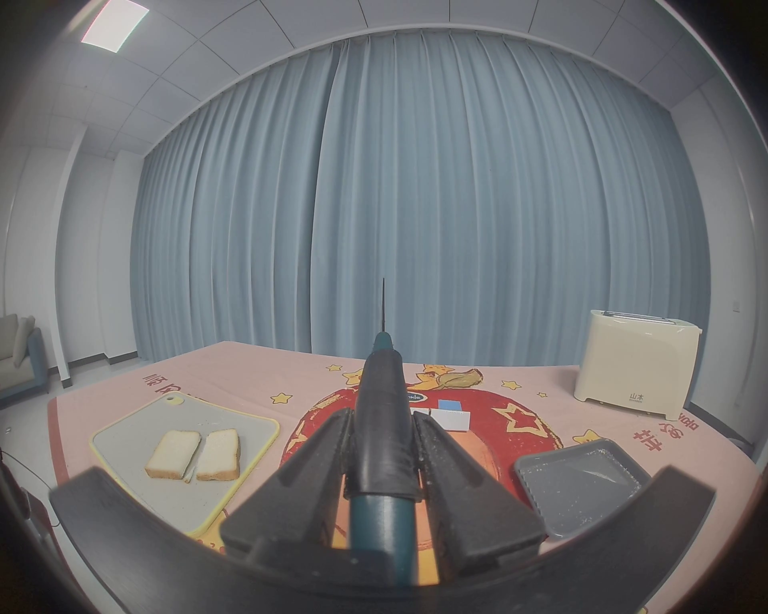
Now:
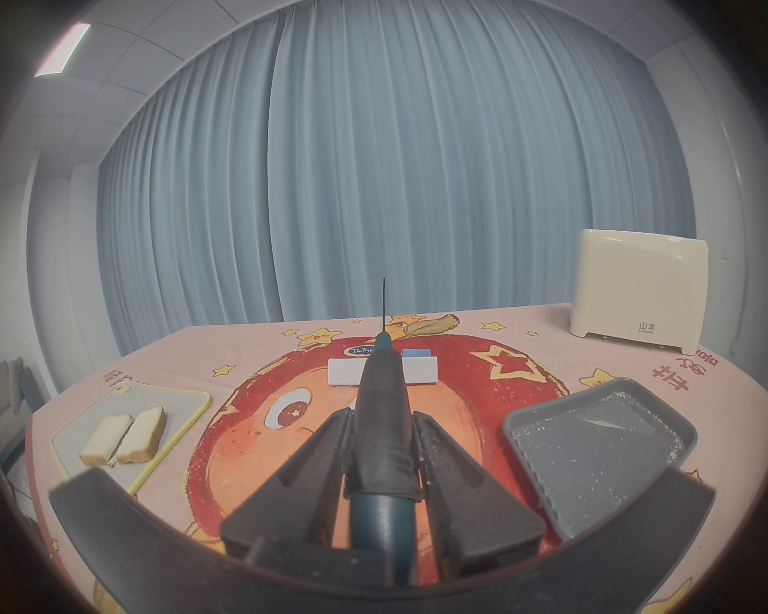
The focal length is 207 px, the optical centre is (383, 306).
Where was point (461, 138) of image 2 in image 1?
[496, 197]
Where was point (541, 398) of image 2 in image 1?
[542, 449]
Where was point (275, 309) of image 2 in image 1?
[304, 335]
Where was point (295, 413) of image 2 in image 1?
hidden
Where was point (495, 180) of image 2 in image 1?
[522, 239]
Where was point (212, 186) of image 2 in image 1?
[259, 207]
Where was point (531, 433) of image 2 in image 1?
[532, 472]
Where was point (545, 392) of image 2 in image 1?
[545, 445]
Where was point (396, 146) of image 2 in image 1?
[436, 199]
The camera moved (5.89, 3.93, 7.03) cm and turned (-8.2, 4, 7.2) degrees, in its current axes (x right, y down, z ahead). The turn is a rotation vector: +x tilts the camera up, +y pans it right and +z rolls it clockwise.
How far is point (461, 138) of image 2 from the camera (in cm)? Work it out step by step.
Same point in image 1: (496, 197)
Lens distortion: too large to triangulate
Depth by eye ≈ 70.7 cm
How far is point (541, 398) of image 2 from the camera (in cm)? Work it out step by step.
Same point in image 1: (542, 449)
Lens distortion: too large to triangulate
Depth by eye ≈ 15.1 cm
